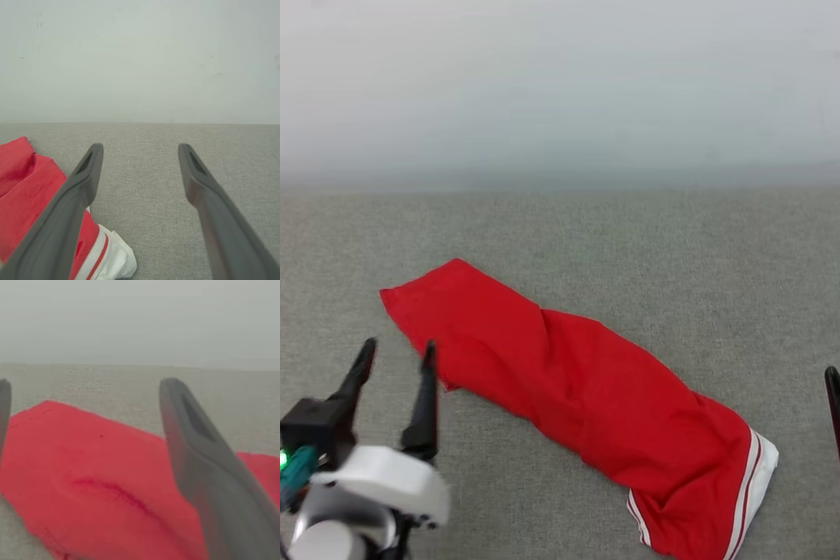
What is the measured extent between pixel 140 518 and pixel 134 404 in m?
0.171

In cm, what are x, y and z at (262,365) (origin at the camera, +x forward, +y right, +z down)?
(75.0, 23.6, -10.8)

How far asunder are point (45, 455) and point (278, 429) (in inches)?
9.26

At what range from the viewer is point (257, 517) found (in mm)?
70

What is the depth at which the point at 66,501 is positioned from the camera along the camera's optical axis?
0.241 metres

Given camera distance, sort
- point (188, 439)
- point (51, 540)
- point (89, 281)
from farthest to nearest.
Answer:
point (89, 281)
point (51, 540)
point (188, 439)

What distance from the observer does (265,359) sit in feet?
2.435

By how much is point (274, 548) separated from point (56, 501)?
19.3 cm

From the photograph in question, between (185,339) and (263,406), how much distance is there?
0.935 feet

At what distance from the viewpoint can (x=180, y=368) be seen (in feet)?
1.600

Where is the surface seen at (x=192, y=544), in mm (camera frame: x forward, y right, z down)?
(224, 28, 68)

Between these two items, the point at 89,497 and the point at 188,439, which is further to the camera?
the point at 89,497

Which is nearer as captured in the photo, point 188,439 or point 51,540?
point 188,439

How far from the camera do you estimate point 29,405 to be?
1.187 feet

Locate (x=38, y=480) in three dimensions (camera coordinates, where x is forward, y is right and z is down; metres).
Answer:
(0.255, -0.069, 0.041)

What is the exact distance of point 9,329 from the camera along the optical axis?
58.8 centimetres

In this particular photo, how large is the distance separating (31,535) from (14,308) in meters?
0.429

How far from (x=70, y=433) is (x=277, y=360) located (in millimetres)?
570

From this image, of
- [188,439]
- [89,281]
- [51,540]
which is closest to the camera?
[188,439]

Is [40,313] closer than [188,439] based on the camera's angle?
No

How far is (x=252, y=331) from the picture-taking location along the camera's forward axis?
0.698 meters

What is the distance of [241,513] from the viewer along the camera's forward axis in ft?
0.234

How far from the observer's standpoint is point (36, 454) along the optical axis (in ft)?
0.908
